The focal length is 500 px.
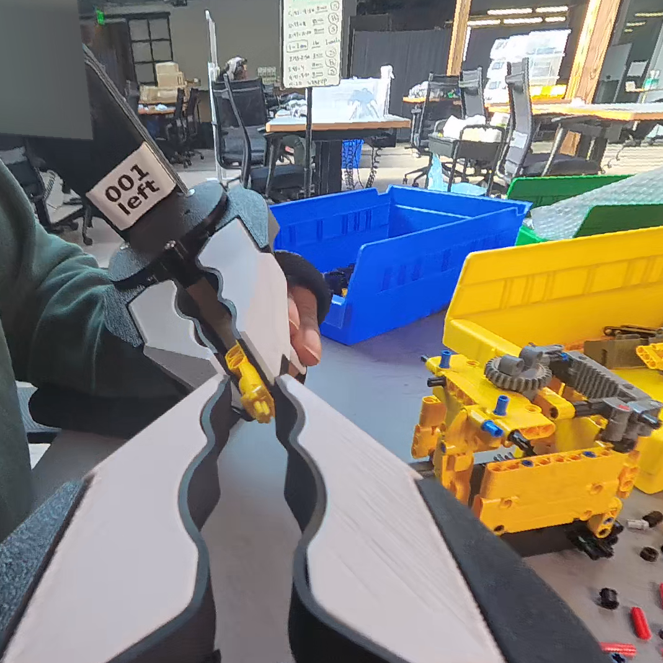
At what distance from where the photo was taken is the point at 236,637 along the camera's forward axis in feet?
0.698

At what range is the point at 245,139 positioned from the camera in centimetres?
340.1

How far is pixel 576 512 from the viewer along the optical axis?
258 millimetres

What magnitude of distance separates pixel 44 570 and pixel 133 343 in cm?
14.7

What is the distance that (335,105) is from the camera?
2.975m

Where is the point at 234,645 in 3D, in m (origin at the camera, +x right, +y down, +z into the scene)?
(-0.045, 0.148, 0.208)

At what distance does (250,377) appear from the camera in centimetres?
15.8

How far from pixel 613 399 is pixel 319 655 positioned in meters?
0.226

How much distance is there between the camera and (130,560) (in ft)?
0.225

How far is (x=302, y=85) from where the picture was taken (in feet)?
7.580

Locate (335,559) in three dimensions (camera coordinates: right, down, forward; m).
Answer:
(0.001, 0.036, 0.074)

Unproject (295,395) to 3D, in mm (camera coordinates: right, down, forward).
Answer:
(-9, 16, 121)

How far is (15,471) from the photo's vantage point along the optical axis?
282mm

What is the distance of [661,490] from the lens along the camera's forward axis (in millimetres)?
336
